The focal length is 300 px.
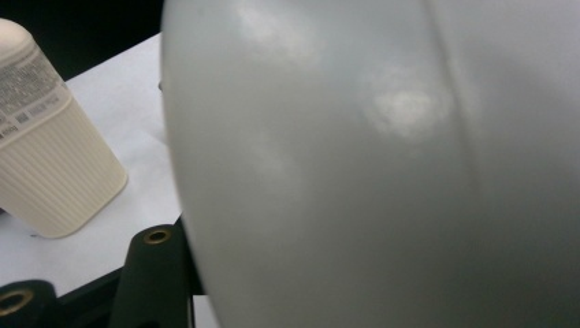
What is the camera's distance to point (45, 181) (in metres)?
0.25

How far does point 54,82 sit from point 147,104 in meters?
0.20

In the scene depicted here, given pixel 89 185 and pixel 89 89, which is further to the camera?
pixel 89 89

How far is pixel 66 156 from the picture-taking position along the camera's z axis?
0.858ft

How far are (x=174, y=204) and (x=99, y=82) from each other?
0.961ft

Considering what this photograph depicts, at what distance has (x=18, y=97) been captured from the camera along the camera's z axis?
8.45 inches

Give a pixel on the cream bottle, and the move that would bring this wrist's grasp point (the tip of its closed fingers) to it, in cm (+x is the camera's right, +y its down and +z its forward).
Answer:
[49, 144], offset (-20.8, -2.3, 13.3)

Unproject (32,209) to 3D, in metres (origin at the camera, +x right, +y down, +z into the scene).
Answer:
(-0.225, 0.041, 0.258)

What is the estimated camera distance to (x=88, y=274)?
0.27m

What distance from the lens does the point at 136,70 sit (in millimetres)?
488

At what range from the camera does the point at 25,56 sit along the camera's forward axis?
211 millimetres

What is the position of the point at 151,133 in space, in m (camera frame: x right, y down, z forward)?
(-0.181, -0.040, 0.388)

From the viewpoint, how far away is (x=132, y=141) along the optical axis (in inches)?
14.94

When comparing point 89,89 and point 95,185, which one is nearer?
point 95,185

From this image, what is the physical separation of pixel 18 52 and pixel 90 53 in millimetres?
588

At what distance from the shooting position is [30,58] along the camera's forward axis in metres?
0.21

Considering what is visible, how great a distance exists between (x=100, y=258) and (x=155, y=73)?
31.4 cm

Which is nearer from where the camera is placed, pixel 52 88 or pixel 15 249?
pixel 52 88
